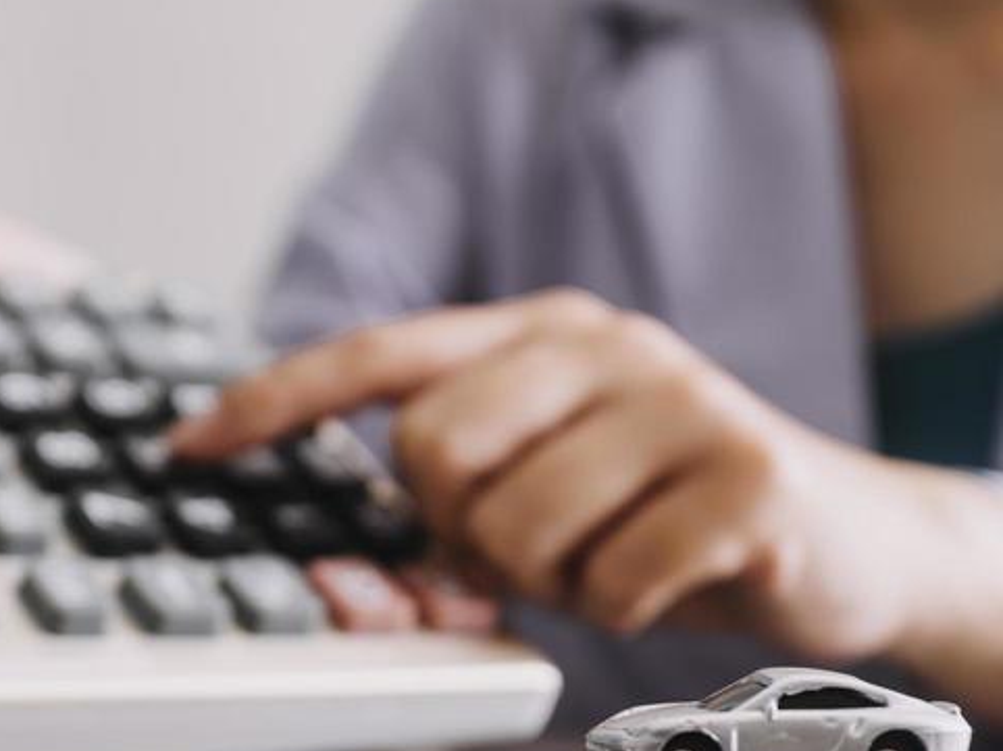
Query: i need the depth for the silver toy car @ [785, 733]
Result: 31.4 centimeters
